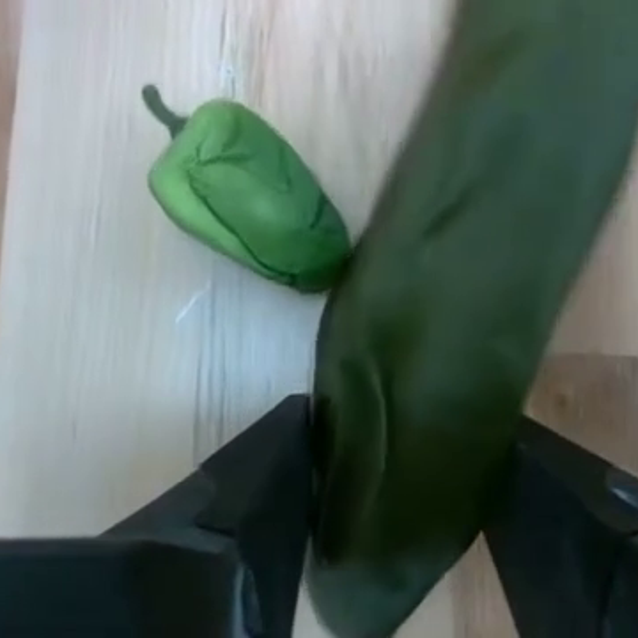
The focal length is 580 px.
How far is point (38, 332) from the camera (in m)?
0.12
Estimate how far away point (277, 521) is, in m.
0.07
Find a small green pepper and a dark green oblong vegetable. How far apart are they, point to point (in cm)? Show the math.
Small green pepper: at (252, 192), depth ≈ 9.8 cm
Dark green oblong vegetable: at (475, 337), depth ≈ 8.8 cm
Gap in the image plane ≈ 4.3 cm
Depth gap = 9.8 − 8.8 = 1.0 cm
Straight-line distance = √(gap in the image plane² + depth gap²) = √(4.3² + 1.0²) = 4.4 cm
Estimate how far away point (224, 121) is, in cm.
10.2
